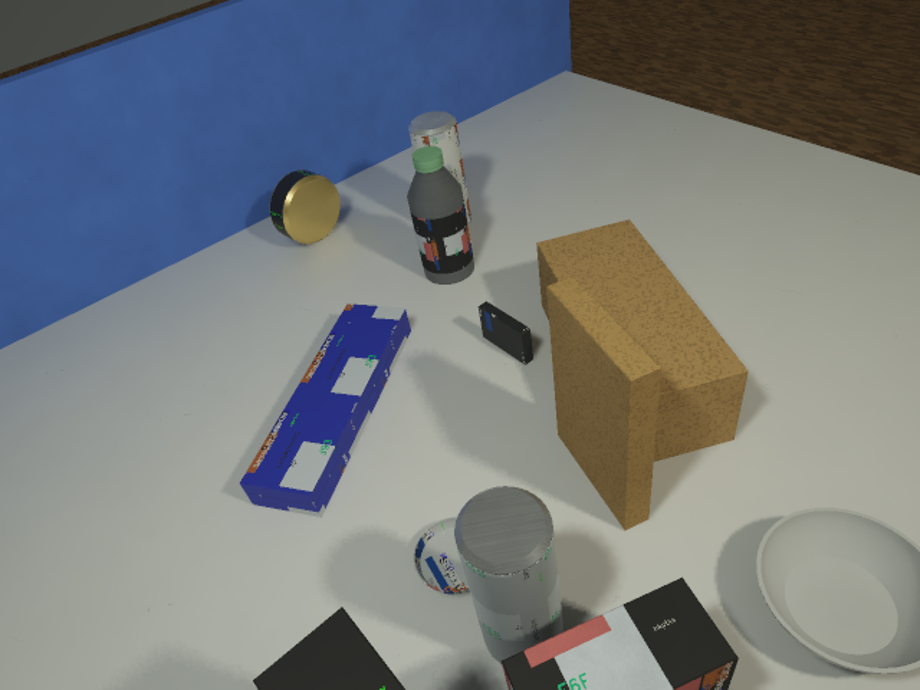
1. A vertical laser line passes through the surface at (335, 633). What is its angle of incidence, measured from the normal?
about 0°
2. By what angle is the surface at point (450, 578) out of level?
about 0°
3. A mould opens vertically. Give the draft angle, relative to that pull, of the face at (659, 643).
about 90°
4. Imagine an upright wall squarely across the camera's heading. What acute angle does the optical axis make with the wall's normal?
about 43°
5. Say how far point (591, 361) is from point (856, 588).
about 23 centimeters
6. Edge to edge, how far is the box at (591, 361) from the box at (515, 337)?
about 9 centimeters
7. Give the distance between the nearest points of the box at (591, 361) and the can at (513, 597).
about 8 centimeters
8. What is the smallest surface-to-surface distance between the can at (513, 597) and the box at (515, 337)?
about 22 centimeters
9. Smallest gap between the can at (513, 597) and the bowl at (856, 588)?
about 12 centimeters
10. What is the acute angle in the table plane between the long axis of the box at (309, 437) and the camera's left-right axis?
about 74°
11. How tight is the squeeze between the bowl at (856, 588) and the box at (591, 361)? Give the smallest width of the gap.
about 7 centimeters
